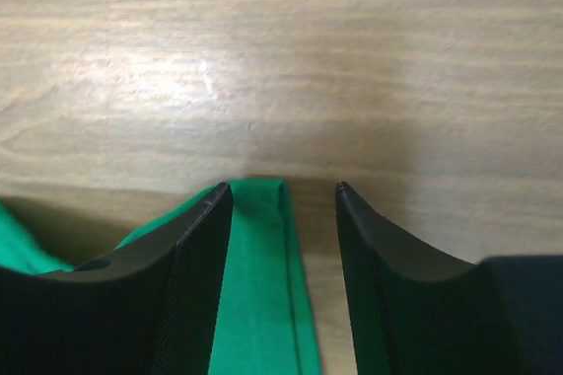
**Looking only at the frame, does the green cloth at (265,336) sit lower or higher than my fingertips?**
lower

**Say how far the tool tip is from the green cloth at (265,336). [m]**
0.066 metres

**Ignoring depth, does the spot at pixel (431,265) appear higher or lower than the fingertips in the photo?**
lower

